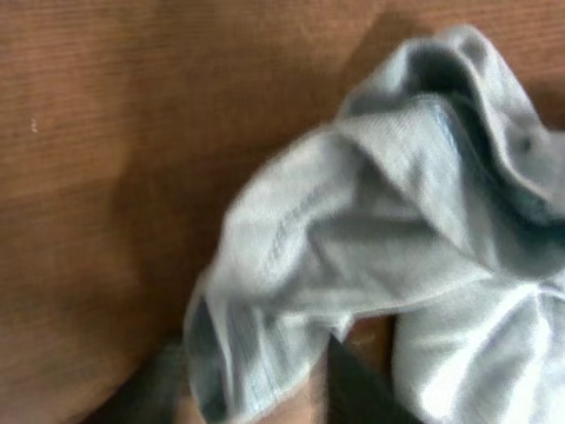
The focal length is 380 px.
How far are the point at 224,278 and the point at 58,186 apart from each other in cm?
4.6

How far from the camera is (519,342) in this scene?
4.86 inches

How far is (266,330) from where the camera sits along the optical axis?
3.48 inches

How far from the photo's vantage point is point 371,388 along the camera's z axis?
0.07 metres

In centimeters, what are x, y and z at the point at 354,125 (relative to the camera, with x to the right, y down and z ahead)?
(1.3, -1.6, 7.0)

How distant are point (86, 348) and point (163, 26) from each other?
3.26 inches

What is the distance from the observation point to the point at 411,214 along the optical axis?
0.276 ft

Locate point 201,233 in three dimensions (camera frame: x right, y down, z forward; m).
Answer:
(-0.022, 0.006, 0.101)

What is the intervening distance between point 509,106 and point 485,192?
0.180ft

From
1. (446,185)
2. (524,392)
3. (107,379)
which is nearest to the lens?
(446,185)

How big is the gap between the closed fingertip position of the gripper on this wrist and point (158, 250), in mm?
34

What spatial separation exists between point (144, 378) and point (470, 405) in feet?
0.33

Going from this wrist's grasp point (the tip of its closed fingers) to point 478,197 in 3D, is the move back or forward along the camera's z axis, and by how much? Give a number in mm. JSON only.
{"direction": "back", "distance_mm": 20}

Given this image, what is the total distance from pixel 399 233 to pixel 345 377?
0.03m

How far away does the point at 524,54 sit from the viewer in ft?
0.47

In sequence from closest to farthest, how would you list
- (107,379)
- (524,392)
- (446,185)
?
(446,185), (107,379), (524,392)

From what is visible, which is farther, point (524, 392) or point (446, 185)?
point (524, 392)

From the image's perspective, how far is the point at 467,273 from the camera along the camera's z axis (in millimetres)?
88

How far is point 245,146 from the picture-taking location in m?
0.10

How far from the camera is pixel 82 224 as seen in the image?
0.293 feet

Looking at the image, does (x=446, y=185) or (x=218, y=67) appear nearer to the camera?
(x=446, y=185)

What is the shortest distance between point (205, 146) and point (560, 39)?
0.14m

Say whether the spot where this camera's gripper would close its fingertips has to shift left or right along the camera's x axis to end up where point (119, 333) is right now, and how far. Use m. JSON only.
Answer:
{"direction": "left", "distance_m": 0.033}

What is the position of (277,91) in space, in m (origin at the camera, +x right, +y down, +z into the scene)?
(-0.002, -0.034, 0.107)

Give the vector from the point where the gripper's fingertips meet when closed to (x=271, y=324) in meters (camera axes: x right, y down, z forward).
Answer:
(0.006, -0.008, -0.006)

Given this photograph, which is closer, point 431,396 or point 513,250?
point 513,250

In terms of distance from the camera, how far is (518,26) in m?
0.14
